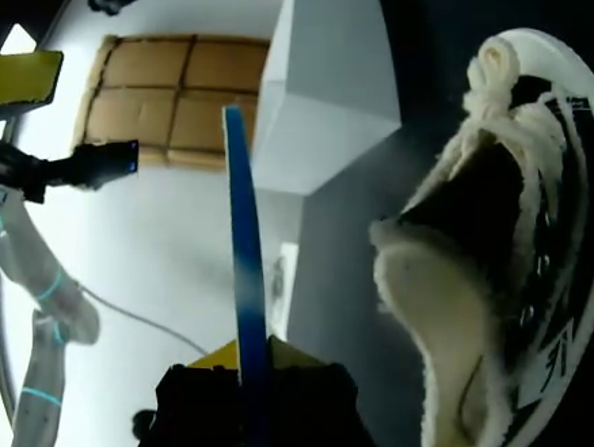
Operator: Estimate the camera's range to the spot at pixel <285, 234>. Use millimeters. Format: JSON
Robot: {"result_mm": 1521}
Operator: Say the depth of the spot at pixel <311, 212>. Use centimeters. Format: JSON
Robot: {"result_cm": 62.3}
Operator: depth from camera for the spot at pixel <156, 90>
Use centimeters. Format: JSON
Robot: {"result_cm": 127.9}
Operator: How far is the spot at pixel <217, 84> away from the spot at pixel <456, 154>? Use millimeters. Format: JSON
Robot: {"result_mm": 1479}
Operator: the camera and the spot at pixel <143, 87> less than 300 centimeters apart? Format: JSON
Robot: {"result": true}
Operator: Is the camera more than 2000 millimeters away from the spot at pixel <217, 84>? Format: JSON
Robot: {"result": false}
